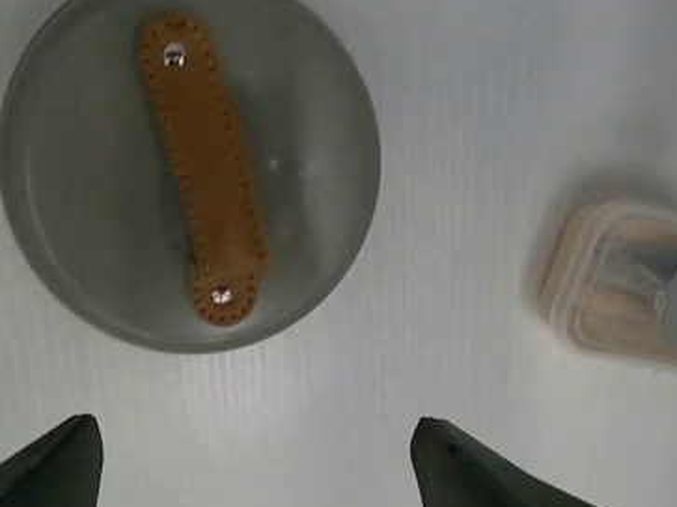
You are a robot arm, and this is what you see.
Was the camera aimed too far left to have the tan handle centred?
Answer: No.
To crop the tan handle out of the photo while keeping the grey lid, which edge should you trim from: top or bottom?
Answer: Top.
Should a rope on the tan handle be pulled rightwards to centre it in the frame?
Answer: Yes.
Relative to the gripper, which way, right or left in the camera view, is the grey lid's sideways misalignment?
Answer: Left.
Hit the grey lid sideways toward the farthest side edge of the frame. Which way is that, right or left?
Answer: Right.
